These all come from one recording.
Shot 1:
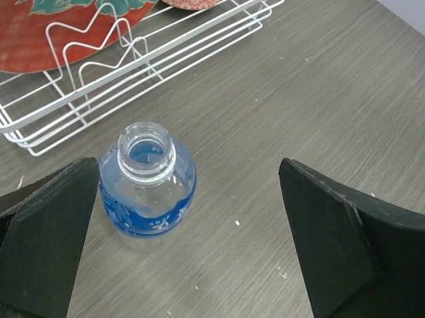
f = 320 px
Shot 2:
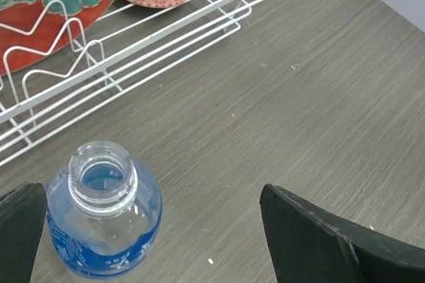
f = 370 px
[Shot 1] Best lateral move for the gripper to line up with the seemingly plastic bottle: left.
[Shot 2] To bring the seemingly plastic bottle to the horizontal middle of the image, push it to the right.
